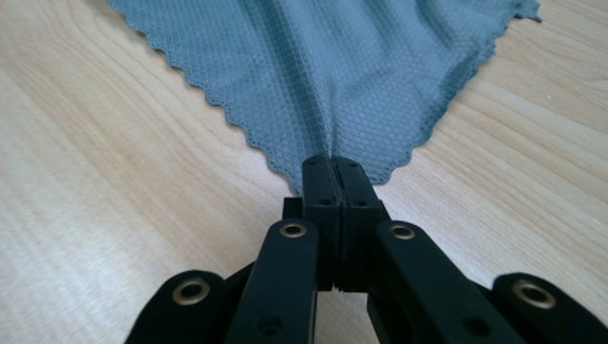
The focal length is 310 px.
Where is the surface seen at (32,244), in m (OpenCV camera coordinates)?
(-0.088, 0.024, 0.101)

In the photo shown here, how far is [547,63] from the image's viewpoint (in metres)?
0.162

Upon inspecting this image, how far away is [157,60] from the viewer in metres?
0.139

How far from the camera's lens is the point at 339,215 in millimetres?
80

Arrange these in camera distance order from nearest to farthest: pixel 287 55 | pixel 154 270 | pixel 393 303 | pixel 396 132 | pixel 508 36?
pixel 393 303, pixel 154 270, pixel 396 132, pixel 287 55, pixel 508 36

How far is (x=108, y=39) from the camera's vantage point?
5.64 inches

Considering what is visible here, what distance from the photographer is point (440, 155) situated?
13.0cm

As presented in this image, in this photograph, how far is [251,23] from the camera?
0.520ft

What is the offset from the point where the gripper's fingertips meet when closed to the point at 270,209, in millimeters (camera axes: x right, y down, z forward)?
(-21, 7, 1)

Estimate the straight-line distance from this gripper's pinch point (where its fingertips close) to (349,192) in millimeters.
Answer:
29

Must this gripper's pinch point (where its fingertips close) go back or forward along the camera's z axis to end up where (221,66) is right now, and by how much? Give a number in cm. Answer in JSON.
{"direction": "forward", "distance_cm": 2.3}

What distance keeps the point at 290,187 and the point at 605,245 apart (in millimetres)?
122

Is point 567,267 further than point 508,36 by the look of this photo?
No

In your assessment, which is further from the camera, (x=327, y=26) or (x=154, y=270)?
(x=327, y=26)

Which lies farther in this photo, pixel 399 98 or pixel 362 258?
pixel 399 98

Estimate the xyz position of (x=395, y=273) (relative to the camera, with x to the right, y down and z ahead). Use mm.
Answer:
(18, 20, 61)

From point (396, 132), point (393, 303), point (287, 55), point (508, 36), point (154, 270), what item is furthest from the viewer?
point (508, 36)

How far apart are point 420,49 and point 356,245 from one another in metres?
0.124

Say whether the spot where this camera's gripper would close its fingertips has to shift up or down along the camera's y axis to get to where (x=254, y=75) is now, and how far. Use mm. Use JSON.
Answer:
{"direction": "up", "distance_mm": 49}

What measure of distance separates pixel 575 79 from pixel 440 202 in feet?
0.366

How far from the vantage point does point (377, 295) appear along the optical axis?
73 mm

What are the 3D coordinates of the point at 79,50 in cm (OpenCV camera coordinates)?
(-10.0, -5.4, 13.9)

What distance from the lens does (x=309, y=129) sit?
0.121m

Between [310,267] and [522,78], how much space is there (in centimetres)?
15.8

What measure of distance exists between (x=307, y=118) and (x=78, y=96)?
0.095 meters

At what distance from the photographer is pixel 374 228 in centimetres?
7.5

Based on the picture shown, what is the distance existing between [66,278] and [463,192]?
0.142 m
